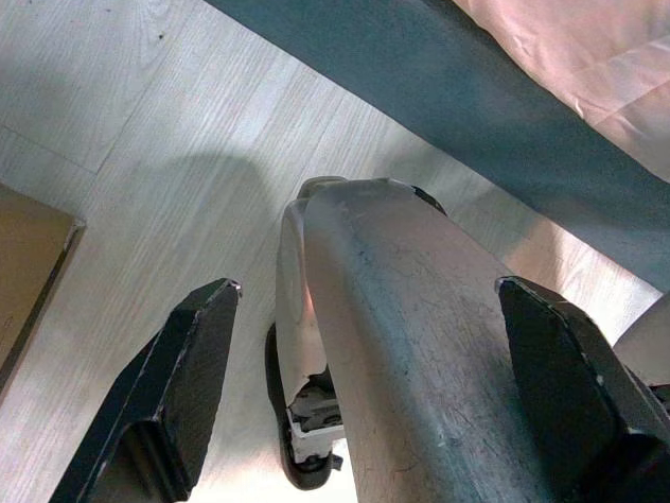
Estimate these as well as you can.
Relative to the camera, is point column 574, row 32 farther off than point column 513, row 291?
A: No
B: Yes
B

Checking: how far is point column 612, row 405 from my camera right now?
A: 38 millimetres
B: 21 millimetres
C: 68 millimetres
C

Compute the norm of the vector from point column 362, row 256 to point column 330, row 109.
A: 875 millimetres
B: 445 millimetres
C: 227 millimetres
B

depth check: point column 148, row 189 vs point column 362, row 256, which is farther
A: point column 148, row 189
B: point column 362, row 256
A

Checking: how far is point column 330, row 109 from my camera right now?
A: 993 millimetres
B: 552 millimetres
B

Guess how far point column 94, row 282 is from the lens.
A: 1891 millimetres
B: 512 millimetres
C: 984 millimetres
B

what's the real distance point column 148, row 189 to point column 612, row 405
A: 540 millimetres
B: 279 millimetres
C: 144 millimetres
A

